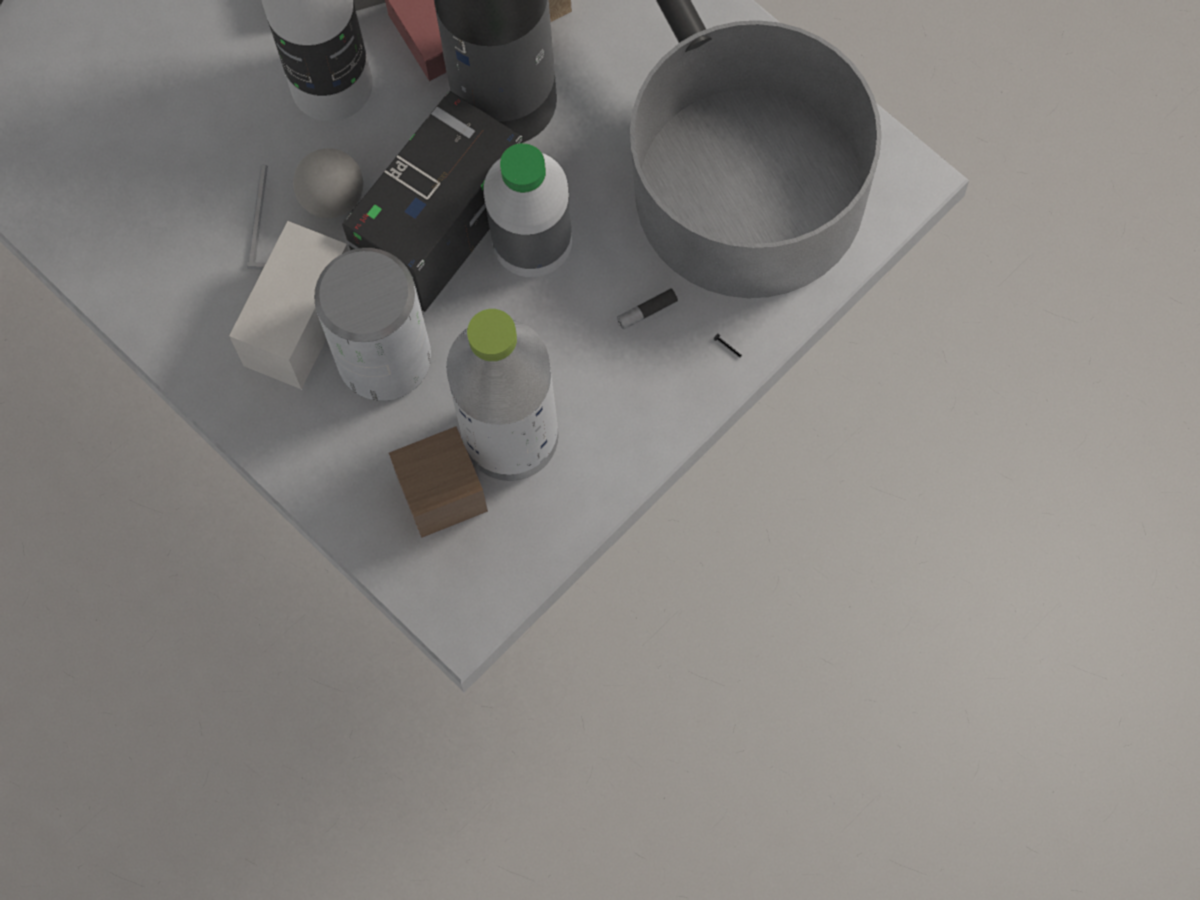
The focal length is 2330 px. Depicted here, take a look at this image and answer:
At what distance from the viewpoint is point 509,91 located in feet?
5.256

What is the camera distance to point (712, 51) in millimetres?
1626

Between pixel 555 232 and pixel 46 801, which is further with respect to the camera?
pixel 46 801

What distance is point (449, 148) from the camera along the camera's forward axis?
1.599 m

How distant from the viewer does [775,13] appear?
258.8cm

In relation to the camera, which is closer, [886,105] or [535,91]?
[535,91]

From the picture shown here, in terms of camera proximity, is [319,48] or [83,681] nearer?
[319,48]

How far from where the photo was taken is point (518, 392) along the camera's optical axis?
1.461 m

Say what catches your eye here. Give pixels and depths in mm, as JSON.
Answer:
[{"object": "battery", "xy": [647, 308], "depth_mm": 1627}, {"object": "block", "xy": [286, 308], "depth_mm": 1582}]

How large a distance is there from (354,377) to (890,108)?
112.8 cm

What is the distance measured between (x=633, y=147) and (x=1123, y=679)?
101.5 centimetres

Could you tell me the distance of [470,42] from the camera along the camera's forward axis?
5.047 ft

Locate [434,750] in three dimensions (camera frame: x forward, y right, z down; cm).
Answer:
(233.4, -16.6, 30.1)

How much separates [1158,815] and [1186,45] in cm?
85.4

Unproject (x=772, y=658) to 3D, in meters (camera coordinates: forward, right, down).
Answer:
(2.356, 0.174, 0.211)

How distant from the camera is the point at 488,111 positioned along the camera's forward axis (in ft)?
5.348

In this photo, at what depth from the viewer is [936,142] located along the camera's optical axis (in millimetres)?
2533

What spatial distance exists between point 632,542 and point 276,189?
32.32 inches
